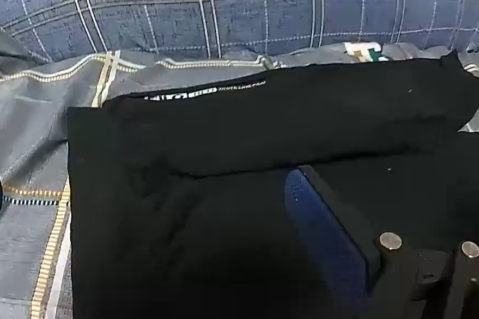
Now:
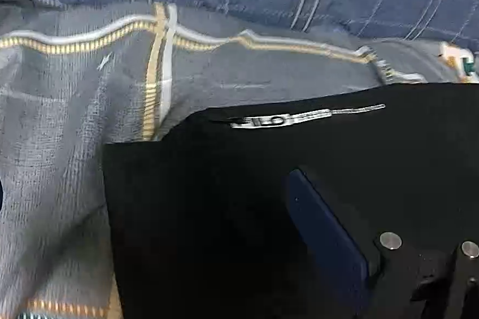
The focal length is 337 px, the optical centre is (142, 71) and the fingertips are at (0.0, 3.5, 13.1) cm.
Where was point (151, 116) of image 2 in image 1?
[98, 98]
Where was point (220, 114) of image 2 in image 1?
[139, 94]
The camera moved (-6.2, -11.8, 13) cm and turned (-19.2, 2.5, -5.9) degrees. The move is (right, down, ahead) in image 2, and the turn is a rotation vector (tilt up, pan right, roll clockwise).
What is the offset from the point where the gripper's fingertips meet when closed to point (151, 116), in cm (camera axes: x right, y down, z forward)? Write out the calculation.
Same point in image 1: (98, 98)
Lens distortion: small
Corrected for the turn = (98, 98) rotated by (19.2, -2.5, 5.9) degrees = (85, -23)
Disparity in y = -23 - 116 = -139 px
Pixels from centre = -23 - 71 = -94 px
Depth = (focal length * move down - pixels from centre * move ahead) / disparity = (337 * (-11.8) - (-94) * 13) / (-139) = (-3976.6 - (-1222)) / (-139) = -2754.6 / (-139) = 19.8 cm
Right of the camera = (x - centre x) * depth / focal length = (151 - 142) * 19.8 / 337 = 0.5 cm
Down from the camera = (y - centre y) * depth / focal length = (116 - 71) * 19.8 / 337 = 2.6 cm
Offset = (right, down, depth) - fingertips = (0.5, 2.6, 19.8) - (0.0, 3.5, 13.1) = (0.5, -0.9, 6.7) cm
If I closed now, would that point be between the fingertips? no
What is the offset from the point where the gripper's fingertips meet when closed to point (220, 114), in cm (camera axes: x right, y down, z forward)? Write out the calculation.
Same point in image 1: (139, 94)
Lens distortion: small
Corrected for the turn = (139, 94) rotated by (19.2, -2.5, 5.9) degrees = (127, -22)
Disparity in y = -22 - 114 = -136 px
Pixels from centre = -22 - 71 = -93 px
Depth = (focal length * move down - pixels from centre * move ahead) / disparity = (337 * (-11.8) - (-93) * 13) / (-136) = (-3976.6 - (-1209)) / (-136) = -2767.6 / (-136) = 20.3 cm
Right of the camera = (x - centre x) * depth / focal length = (220 - 142) * 20.3 / 337 = 4.7 cm
Down from the camera = (y - centre y) * depth / focal length = (114 - 71) * 20.3 / 337 = 2.6 cm
Offset = (right, down, depth) - fingertips = (4.7, 2.6, 20.3) - (0.0, 3.5, 13.1) = (4.7, -0.9, 7.2) cm
If I closed now, would that point be between the fingertips? no
